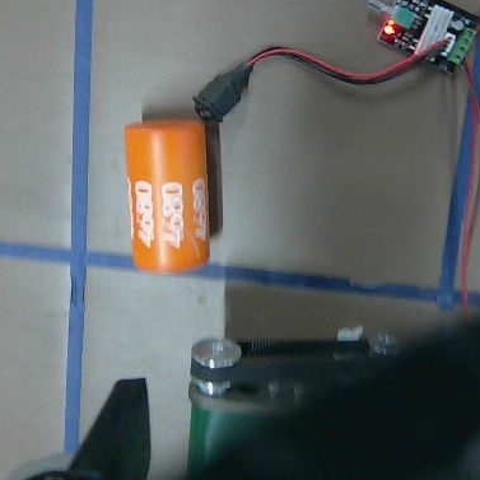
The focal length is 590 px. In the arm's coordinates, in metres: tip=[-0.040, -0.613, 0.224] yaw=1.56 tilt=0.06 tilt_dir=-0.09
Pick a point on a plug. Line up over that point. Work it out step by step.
Plug: pixel (220, 94)
Spot straight below the gripper: (300, 209)
Offset right in the image ≈ -0.046 m
Offset up in the image ≈ 0.075 m
Image right, in the arm's axes = (cos(yaw), sin(yaw)) = (cos(1.56), sin(1.56)) = (0.011, 1.000)
Image up, in the arm's axes = (-sin(yaw), cos(yaw)) = (-1.000, 0.011)
Move = offset right × image right + offset up × image up = -0.046 × (0.011, 1.000) + 0.075 × (-1.000, 0.011) = (-0.076, -0.045) m
Target = tip + move = (-0.040, -0.613) + (-0.076, -0.045) = (-0.116, -0.658) m
Length of the move = √((-0.076)² + (-0.045)²) = 0.088 m
Lined up to begin with (within 0.02 m)? 0.088 ≥ 0.02, so no
